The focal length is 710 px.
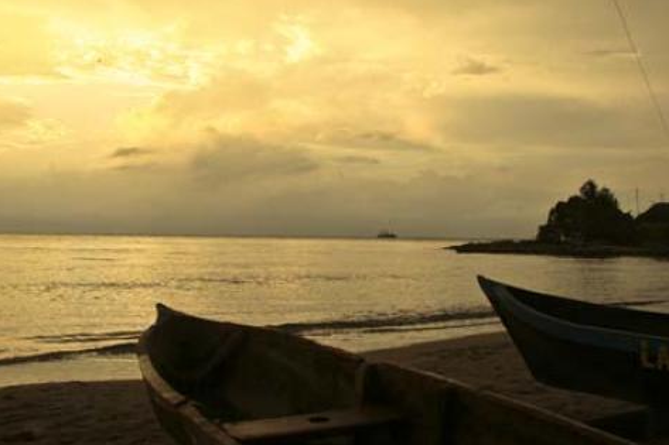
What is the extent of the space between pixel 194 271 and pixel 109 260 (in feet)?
57.3

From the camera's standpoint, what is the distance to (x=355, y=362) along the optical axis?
431cm

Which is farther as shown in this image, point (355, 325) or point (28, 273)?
point (28, 273)

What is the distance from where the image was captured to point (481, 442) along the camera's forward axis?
129 inches

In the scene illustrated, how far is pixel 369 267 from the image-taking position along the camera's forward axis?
180ft

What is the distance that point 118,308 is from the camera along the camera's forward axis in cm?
2320

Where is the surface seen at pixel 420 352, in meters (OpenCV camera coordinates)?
(1.51, 2.28, 12.27)

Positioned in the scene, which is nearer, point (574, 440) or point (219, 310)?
point (574, 440)

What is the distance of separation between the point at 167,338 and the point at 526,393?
395 cm

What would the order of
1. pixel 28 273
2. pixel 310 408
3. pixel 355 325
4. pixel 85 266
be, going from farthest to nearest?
pixel 85 266, pixel 28 273, pixel 355 325, pixel 310 408

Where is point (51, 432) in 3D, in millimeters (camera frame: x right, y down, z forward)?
(-2580, 1931, 6505)

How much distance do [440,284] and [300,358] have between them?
3215 centimetres

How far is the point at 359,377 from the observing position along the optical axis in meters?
4.07

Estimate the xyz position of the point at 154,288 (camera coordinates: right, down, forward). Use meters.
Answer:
(-8.01, 3.00, 31.82)

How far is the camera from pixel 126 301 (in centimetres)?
2573

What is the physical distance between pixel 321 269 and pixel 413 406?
47.2m

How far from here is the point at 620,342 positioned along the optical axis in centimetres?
522

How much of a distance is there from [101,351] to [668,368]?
11.6 metres

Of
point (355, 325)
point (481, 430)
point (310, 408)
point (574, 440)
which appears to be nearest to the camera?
point (574, 440)

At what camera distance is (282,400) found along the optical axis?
16.9 ft

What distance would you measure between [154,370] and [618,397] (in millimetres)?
3515

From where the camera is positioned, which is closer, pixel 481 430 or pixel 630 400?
pixel 481 430

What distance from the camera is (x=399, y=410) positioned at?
380 cm
